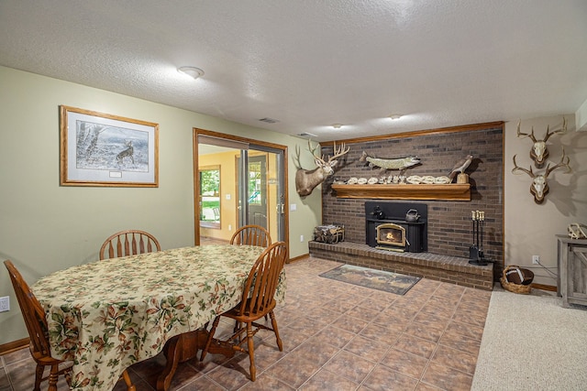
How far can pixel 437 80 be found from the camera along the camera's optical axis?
2.62 metres

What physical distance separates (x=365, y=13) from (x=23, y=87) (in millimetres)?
2841

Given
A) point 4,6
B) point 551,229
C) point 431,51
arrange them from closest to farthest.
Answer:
point 4,6
point 431,51
point 551,229

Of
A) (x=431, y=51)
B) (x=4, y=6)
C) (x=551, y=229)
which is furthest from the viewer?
(x=551, y=229)

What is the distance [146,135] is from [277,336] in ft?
8.40

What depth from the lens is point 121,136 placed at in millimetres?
3051

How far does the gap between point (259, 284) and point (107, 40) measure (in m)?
1.98

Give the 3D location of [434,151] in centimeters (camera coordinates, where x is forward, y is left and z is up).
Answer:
(482, -237, 74)

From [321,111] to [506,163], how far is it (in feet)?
9.33

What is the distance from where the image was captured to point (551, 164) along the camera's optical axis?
3850mm

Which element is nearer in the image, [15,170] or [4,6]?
[4,6]

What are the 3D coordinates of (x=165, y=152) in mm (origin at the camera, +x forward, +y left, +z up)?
(3443, 1537, 518)

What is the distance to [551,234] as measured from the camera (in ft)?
12.7

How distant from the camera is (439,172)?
4797mm

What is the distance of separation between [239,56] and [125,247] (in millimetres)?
2059

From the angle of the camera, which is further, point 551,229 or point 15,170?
point 551,229

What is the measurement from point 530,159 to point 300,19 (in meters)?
4.01

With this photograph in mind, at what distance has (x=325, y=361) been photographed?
2.28m

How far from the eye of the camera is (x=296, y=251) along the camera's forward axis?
17.9 feet

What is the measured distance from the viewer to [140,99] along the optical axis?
3.21 meters

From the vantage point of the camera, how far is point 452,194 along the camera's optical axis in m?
4.61

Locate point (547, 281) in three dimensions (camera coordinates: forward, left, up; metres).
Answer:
(3.91, -3.46, -1.18)

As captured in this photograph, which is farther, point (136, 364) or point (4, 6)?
point (136, 364)
